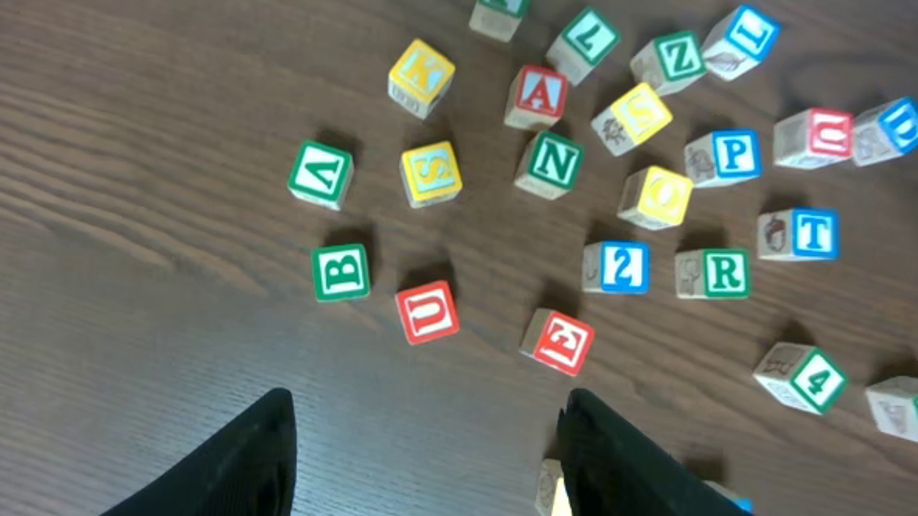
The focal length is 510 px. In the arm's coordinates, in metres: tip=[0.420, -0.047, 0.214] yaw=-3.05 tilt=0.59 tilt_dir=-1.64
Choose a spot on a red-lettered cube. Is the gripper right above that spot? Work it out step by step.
Red-lettered cube: pixel (426, 306)
Spot straight below the gripper: (383, 337)
Error right in the picture ≈ 0.022 m
Error up in the picture ≈ 0.020 m
Picture right, in the arm's axes = (cos(yaw), sin(yaw)) = (cos(-3.05), sin(-3.05)) = (-0.996, -0.091)
Picture up, in the arm's axes = (-sin(yaw), cos(yaw)) = (0.091, -0.996)
Move = error right × picture right + error up × picture up = 0.022 × (-0.996, -0.091) + 0.020 × (0.091, -0.996) = (-0.020, -0.022) m
Target = tip + move = (0.420, -0.047) + (-0.020, -0.022) = (0.400, -0.069) m
Length of the move = √((-0.020)² + (-0.022)²) = 0.030 m
Lined up (within 0.02 m)? 0.030 ≥ 0.02, so no
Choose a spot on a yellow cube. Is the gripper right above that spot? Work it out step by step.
Yellow cube: pixel (423, 73)
Spot straight below the gripper: (383, 337)
Error right in the picture ≈ 0.019 m
Error up in the picture ≈ 0.158 m
Picture right, in the arm's axes = (cos(yaw), sin(yaw)) = (cos(-3.05), sin(-3.05)) = (-0.996, -0.091)
Picture up, in the arm's axes = (-sin(yaw), cos(yaw)) = (0.091, -0.996)
Move = error right × picture right + error up × picture up = 0.019 × (-0.996, -0.091) + 0.158 × (0.091, -0.996) = (-0.005, -0.159) m
Target = tip + move = (0.420, -0.047) + (-0.005, -0.159) = (0.415, -0.206) m
Length of the move = √((-0.005)² + (-0.159)²) = 0.159 m
Lined up (within 0.02 m)? 0.159 ≥ 0.02, so no
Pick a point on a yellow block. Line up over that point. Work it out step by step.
Yellow block: pixel (640, 109)
Spot straight below the gripper: (383, 337)
Error right in the picture ≈ 0.154 m
Error up in the picture ≈ 0.143 m
Picture right, in the arm's axes = (cos(yaw), sin(yaw)) = (cos(-3.05), sin(-3.05)) = (-0.996, -0.091)
Picture up, in the arm's axes = (-sin(yaw), cos(yaw)) = (0.091, -0.996)
Move = error right × picture right + error up × picture up = 0.154 × (-0.996, -0.091) + 0.143 × (0.091, -0.996) = (-0.140, -0.156) m
Target = tip + move = (0.420, -0.047) + (-0.140, -0.156) = (0.280, -0.203) m
Length of the move = √((-0.140)² + (-0.156)²) = 0.210 m
Lined up already (within 0.02 m)? 0.210 ≥ 0.02, so no
